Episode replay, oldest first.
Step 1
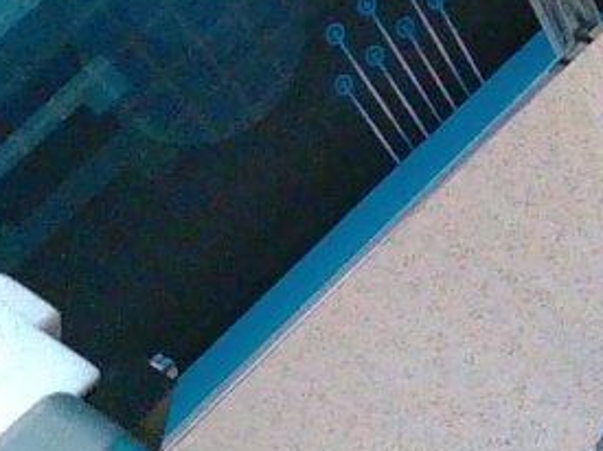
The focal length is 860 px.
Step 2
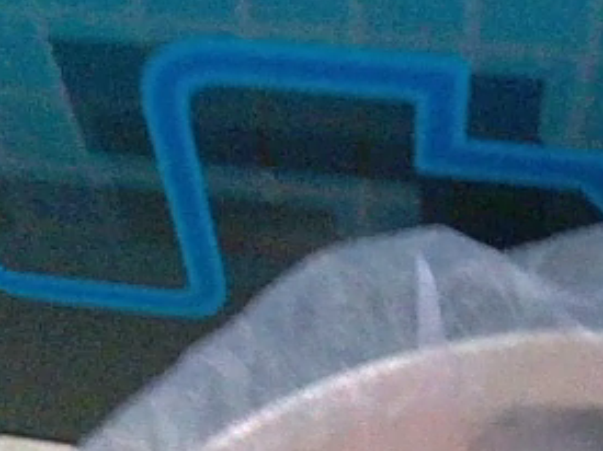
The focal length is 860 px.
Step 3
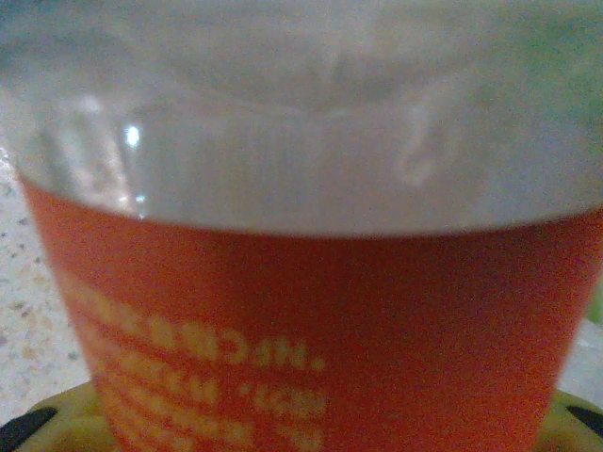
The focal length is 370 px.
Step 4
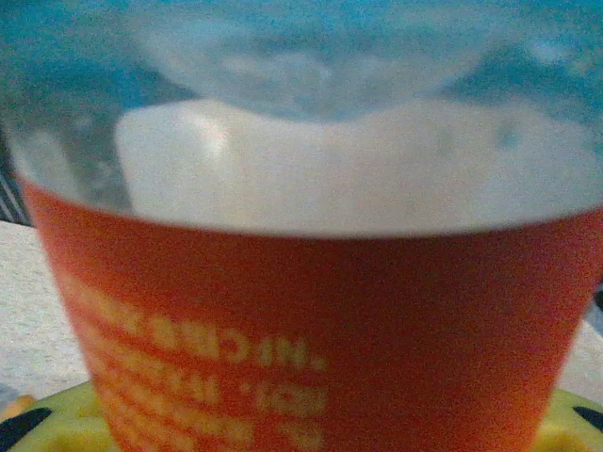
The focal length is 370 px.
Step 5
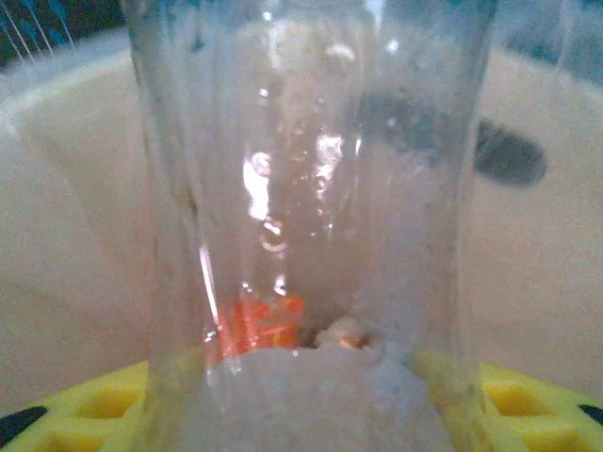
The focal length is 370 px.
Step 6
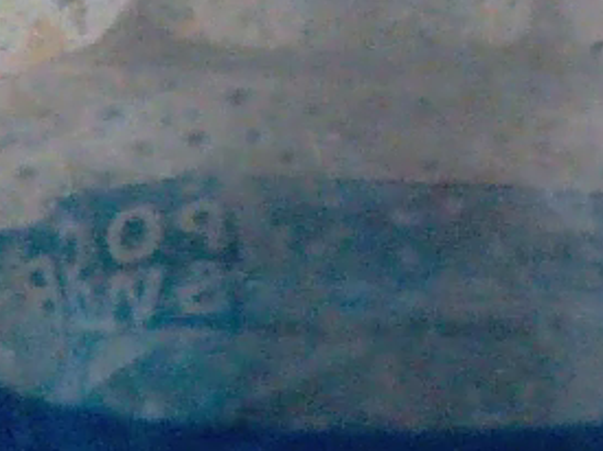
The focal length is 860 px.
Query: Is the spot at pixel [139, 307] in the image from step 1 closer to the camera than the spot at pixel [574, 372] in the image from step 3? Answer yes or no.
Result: No.
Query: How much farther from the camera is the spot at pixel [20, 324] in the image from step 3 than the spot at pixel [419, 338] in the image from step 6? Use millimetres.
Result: 24 millimeters.
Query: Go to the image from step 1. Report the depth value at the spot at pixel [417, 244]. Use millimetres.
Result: 696 millimeters.
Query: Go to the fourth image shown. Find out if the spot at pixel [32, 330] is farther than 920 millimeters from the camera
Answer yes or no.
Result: No.
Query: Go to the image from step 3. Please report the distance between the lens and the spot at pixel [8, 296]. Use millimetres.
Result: 91 millimeters.
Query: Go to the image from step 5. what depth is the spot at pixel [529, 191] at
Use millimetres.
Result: 157 millimeters.
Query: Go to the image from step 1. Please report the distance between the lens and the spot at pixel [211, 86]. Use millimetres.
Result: 703 millimeters.
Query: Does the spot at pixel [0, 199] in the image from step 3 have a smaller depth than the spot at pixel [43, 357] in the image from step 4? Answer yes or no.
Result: Yes.
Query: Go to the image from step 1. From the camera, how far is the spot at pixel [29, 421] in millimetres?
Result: 128 millimeters.
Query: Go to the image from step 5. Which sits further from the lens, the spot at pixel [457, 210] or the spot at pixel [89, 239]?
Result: The spot at pixel [457, 210].
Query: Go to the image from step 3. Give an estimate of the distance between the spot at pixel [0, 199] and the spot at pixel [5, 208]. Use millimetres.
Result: 2 millimeters.
